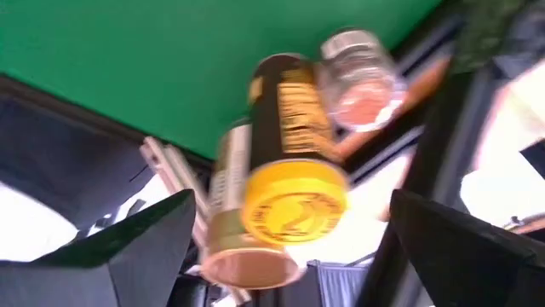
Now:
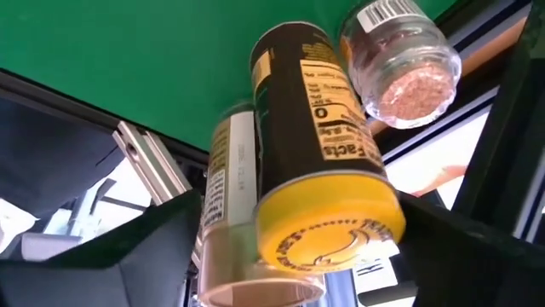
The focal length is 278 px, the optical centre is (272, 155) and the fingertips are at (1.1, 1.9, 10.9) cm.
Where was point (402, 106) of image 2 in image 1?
[354, 114]
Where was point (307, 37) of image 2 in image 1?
[288, 66]
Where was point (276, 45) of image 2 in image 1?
[265, 73]
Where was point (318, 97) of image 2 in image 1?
[288, 108]
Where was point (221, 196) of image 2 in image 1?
[222, 190]
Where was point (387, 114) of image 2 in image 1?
[344, 121]
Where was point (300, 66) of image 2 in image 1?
[276, 88]
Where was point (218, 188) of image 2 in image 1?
[220, 184]
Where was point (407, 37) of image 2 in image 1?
[356, 61]
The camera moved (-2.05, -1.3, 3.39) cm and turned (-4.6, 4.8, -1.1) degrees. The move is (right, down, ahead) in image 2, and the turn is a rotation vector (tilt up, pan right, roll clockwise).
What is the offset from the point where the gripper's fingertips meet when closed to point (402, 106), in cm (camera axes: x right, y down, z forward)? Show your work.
Match in image 1: (354, 114)
Lens distortion: small
Corrected for the turn = (354, 114) rotated by (4.6, -4.8, 1.1) degrees = (331, 93)
Disparity in x = 331 - 402 = -71 px
Pixels from centre = 331 - 272 = 59 px
Depth = (focal length * move right - pixels from centre * move ahead) / disparity = (278 * (-2.05) - 59 * 3.39) / (-71) = (-569.9 - 200.01) / (-71) = -769.91 / (-71) = 10.8 cm
Right of the camera = (x - centre x) * depth / focal length = (402 - 272) * 10.8 / 278 = 5.1 cm
Down from the camera = (y - centre y) * depth / focal length = (106 - 155) * 10.8 / 278 = -1.9 cm
Offset = (right, down, depth) - fingertips = (5.1, -1.9, 10.8) - (1.1, 1.9, 10.9) = (4.0, -3.8, -0.1) cm
If I closed now, would that point be between the fingertips? no
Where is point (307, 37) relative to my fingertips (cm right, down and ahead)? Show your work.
Match in image 1: (288, 66)
Lens distortion: small
Corrected for the turn = (288, 66) rotated by (4.6, -4.8, 1.1) degrees = (267, 41)
Disparity in x = 267 - 307 = -40 px
Pixels from centre = 267 - 272 = -5 px
Depth = (focal length * move right - pixels from centre * move ahead) / disparity = (278 * (-2.05) - (-5) * 3.39) / (-40) = (-569.9 - (-16.95)) / (-40) = -552.95 / (-40) = 13.8 cm
Right of the camera = (x - centre x) * depth / focal length = (307 - 272) * 13.8 / 278 = 1.7 cm
Down from the camera = (y - centre y) * depth / focal length = (37 - 155) * 13.8 / 278 = -5.9 cm
Offset = (right, down, depth) - fingertips = (1.7, -5.9, 13.8) - (1.1, 1.9, 10.9) = (0.6, -7.8, 2.9) cm
If I closed now, would that point be between the fingertips? no
